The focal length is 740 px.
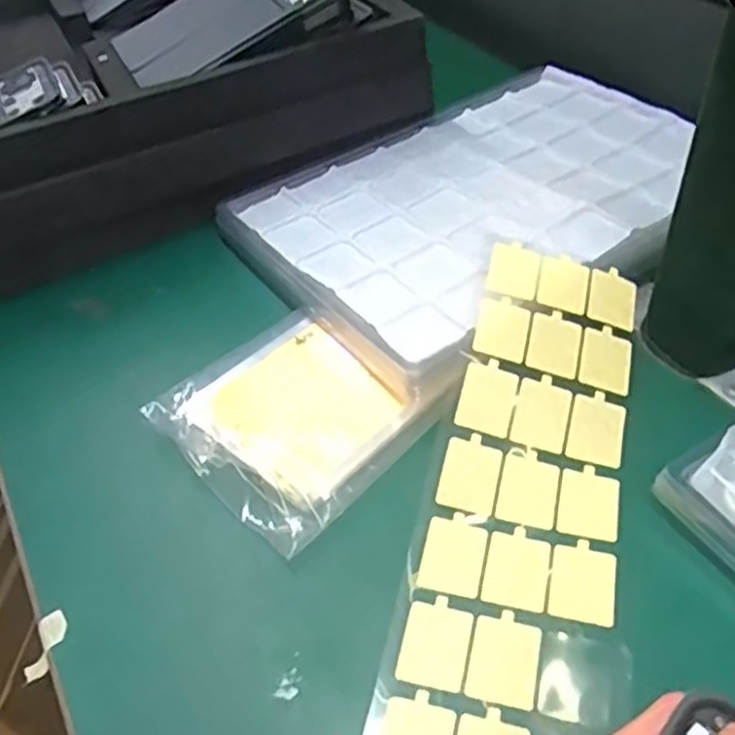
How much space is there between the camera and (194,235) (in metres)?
0.521

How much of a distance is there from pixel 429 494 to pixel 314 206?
238 millimetres

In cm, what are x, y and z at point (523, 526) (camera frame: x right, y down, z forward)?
(7.3, 7.5, 34.9)

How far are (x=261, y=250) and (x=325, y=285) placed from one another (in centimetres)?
6.7

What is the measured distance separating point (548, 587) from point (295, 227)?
11.08 inches

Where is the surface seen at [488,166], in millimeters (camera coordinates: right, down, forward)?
(85, -142, 525)

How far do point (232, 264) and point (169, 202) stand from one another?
6.4 cm

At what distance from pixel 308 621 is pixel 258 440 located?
0.096 m

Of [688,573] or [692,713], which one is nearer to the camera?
[692,713]

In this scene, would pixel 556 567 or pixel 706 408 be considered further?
pixel 706 408

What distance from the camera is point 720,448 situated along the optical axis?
353 millimetres

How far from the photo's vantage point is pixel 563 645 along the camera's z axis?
1.015ft

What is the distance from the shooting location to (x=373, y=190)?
20.34 inches

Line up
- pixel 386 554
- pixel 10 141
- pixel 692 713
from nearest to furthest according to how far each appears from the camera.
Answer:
pixel 692 713, pixel 386 554, pixel 10 141

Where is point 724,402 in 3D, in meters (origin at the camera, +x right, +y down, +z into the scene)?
(0.190, 0.018, 0.396)

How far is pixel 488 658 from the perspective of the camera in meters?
0.309

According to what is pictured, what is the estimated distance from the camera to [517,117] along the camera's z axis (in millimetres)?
574

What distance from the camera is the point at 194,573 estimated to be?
0.347m

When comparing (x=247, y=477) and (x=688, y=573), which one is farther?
(x=247, y=477)

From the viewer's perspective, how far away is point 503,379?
1.254 feet

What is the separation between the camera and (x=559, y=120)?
56.2 cm

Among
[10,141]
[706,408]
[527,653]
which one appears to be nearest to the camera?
[527,653]
